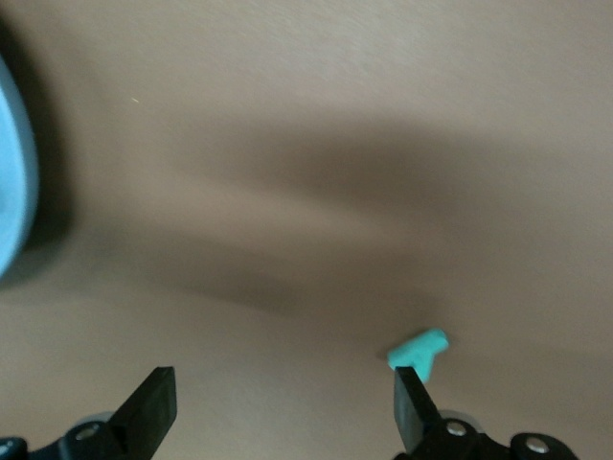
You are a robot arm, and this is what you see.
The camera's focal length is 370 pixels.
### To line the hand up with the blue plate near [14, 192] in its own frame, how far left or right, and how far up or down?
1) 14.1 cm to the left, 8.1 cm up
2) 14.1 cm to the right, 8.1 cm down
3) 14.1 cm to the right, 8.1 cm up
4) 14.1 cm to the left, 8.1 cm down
1)

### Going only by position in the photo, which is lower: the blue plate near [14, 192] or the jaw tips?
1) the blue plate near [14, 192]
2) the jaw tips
2)

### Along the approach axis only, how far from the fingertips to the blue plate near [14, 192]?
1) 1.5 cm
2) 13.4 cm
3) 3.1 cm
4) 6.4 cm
3)

